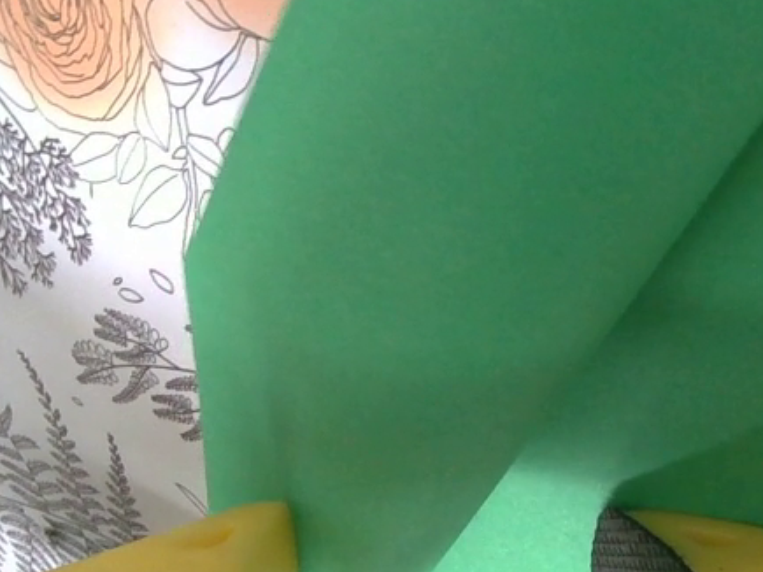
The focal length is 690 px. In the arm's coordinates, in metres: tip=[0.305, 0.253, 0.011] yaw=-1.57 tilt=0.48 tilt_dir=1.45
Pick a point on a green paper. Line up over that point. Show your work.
Green paper: pixel (593, 199)
Where the gripper would land: (466, 529)
Offset right in the image ≈ 0.016 m
Offset up in the image ≈ 0.049 m
Image right, in the arm's axes = (cos(yaw), sin(yaw)) = (cos(-1.57), sin(-1.57)) = (0.001, -1.000)
Image up, in the arm's axes = (-sin(yaw), cos(yaw)) = (1.000, 0.001)
Move = offset right · image right + offset up · image up = 0.016 · (0.001, -1.000) + 0.049 · (1.000, 0.001) = (0.049, -0.016) m
Goal = tip + move = (0.305, 0.253) + (0.049, -0.016) = (0.354, 0.237) m
Distance to move = √(0.049² + (-0.016)²) = 0.052 m
Already lined up (within 0.02 m)? 0.052 ≥ 0.02, so no
